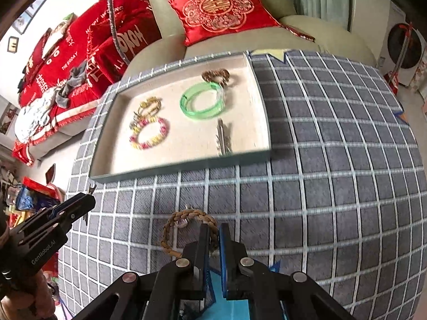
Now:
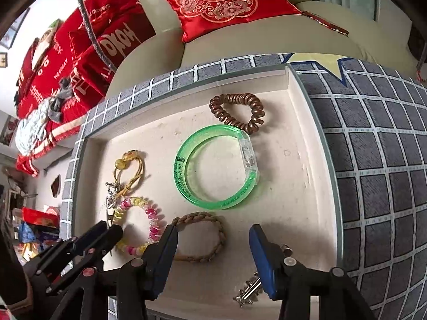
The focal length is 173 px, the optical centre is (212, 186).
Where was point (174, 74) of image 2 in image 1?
[181, 61]
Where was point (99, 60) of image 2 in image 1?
[115, 53]
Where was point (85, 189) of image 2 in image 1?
[110, 125]
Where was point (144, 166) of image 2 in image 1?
[160, 104]
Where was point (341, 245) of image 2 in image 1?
[265, 112]
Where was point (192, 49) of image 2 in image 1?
[191, 51]
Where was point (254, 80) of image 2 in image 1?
[227, 61]
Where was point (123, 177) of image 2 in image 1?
[144, 112]
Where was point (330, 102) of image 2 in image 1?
[271, 71]
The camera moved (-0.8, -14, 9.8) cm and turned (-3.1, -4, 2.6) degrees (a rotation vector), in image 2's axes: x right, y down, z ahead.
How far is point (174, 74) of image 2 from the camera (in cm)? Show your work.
Same point in image 1: (181, 61)
Lens distortion: too large to triangulate
Estimated depth ~ 21.2 cm
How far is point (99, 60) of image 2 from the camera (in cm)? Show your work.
Same point in image 1: (115, 53)
Lens distortion: too large to triangulate
Estimated depth ~ 43.6 cm
